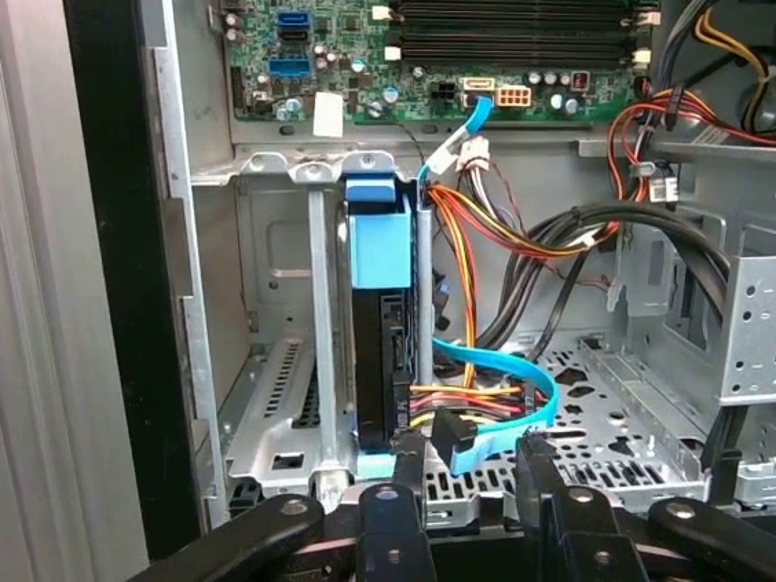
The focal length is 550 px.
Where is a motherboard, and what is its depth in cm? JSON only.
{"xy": [409, 18], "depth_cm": 29.8}
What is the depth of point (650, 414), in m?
0.270
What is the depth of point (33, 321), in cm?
34.0
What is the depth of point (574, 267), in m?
0.358
